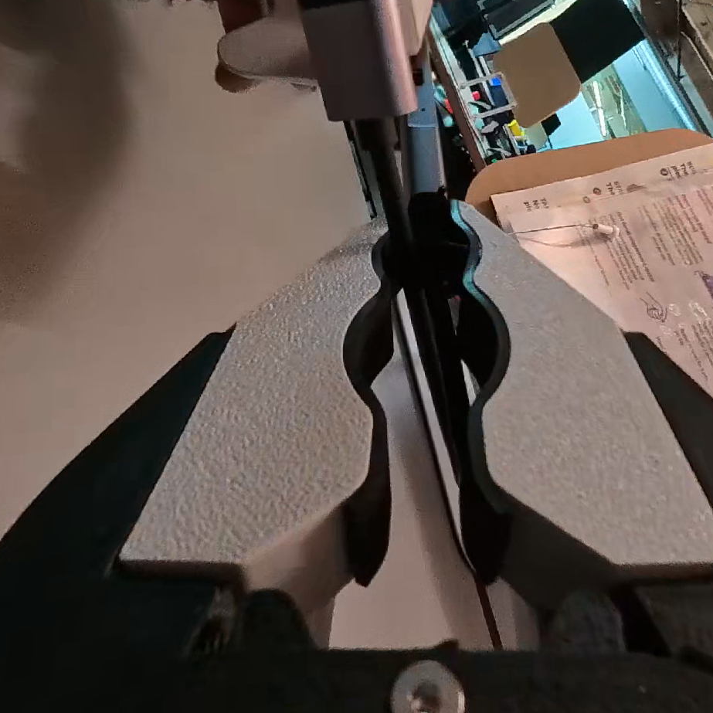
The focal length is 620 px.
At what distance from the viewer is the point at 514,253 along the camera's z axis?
110mm

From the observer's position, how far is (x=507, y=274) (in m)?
0.10

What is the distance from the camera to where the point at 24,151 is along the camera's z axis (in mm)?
207

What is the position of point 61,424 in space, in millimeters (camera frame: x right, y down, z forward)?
(-80, 16, 189)

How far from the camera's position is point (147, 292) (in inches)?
9.37

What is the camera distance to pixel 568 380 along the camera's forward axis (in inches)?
3.31

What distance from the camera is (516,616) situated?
49.9 centimetres

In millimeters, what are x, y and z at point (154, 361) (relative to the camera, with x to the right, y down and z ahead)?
(-68, -2, 230)

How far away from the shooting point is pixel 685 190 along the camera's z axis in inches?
17.47

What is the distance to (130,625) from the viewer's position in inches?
2.58

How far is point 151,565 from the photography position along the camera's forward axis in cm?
7.0
